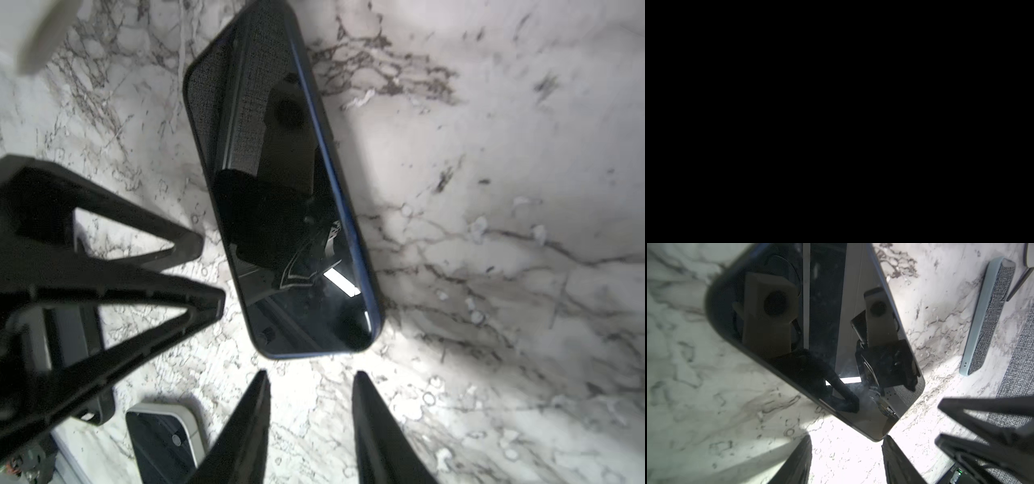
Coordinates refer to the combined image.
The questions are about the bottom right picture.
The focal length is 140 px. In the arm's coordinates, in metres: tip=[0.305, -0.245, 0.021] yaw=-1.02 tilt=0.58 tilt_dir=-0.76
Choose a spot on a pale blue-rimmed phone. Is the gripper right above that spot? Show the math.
Pale blue-rimmed phone: pixel (986, 316)
Spot straight below the gripper: (833, 429)
Error right in the image ~ 0.223 m
Error up in the image ~ 0.081 m
Image right, in the arm's axes = (cos(yaw), sin(yaw)) = (cos(-1.02), sin(-1.02)) = (0.523, -0.852)
Image up, in the arm's axes = (-sin(yaw), cos(yaw)) = (0.852, 0.523)
Move = error right * image right + error up * image up = 0.223 * (0.523, -0.852) + 0.081 * (0.852, 0.523) = (0.186, -0.148) m
Goal = tip + move = (0.305, -0.245) + (0.186, -0.148) = (0.491, -0.393) m
Length of the move = sqrt(0.186**2 + (-0.148)**2) = 0.238 m
Lined up (within 0.02 m)? 0.238 >= 0.02, so no
